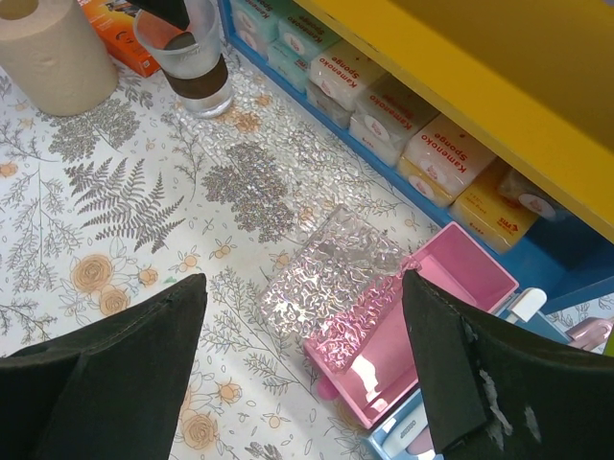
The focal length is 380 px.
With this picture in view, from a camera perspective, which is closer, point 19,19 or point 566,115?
point 566,115

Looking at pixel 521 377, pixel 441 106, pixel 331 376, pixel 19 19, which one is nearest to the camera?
pixel 521 377

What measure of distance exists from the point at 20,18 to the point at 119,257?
10.17 inches

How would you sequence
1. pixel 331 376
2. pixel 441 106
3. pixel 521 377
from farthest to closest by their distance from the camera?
1. pixel 441 106
2. pixel 331 376
3. pixel 521 377

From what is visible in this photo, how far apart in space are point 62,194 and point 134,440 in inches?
16.04

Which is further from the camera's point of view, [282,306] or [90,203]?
[90,203]

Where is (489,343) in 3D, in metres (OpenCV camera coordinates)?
(0.039, 0.024, 0.081)

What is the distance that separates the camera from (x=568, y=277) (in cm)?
35.4

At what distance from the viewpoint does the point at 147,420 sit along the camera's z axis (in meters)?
0.096

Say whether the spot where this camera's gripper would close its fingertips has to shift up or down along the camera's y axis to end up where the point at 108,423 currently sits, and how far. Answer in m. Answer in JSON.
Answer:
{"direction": "down", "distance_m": 0.020}

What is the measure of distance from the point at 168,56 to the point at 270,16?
0.144 metres

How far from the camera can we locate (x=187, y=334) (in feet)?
0.414

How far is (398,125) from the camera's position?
1.227ft

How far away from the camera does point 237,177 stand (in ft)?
1.389

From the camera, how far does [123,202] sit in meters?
0.409

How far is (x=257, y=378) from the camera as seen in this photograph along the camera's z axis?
33.9cm

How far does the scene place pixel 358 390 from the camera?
1.090 ft

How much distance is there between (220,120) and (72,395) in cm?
42.9

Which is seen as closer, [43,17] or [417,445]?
[417,445]

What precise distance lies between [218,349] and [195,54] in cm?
28.6

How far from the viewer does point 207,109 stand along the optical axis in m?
0.441

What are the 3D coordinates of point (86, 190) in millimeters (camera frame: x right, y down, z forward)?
(-245, -49, 415)

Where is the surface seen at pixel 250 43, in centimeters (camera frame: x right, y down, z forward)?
(-7.2, -24.4, 47.8)

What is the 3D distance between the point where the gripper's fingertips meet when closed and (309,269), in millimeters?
130

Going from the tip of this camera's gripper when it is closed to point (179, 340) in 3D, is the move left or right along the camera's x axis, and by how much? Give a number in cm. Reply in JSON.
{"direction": "left", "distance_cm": 3.9}

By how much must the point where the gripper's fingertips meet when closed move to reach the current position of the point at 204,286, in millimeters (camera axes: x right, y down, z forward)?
(-40, 2, 1)

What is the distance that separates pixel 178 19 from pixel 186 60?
0.055 meters
